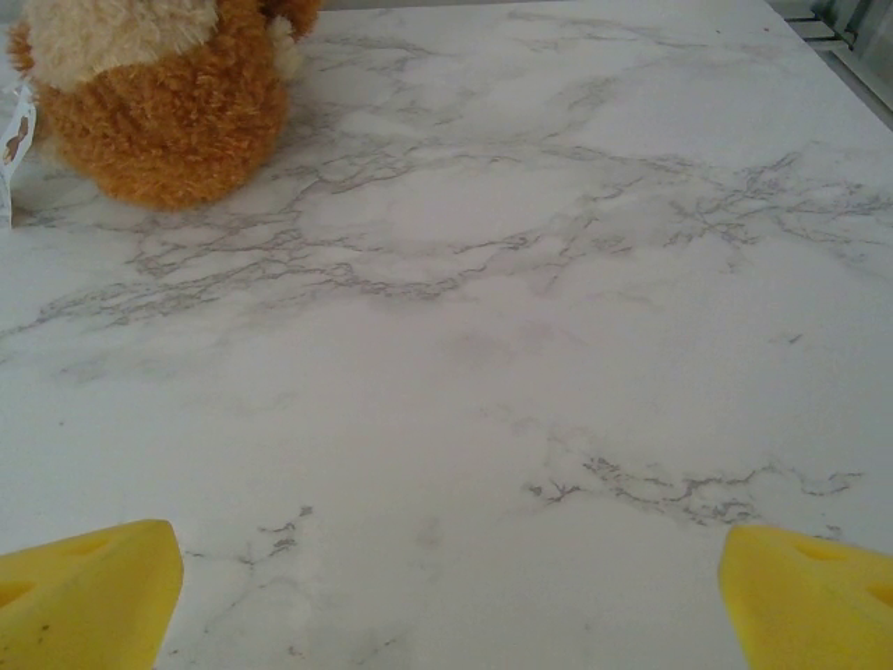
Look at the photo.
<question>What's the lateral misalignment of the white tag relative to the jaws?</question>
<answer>Left 17.7 cm</answer>
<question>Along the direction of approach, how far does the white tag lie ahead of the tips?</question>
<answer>About 16.9 cm</answer>
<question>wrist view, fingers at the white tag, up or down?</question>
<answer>Up</answer>
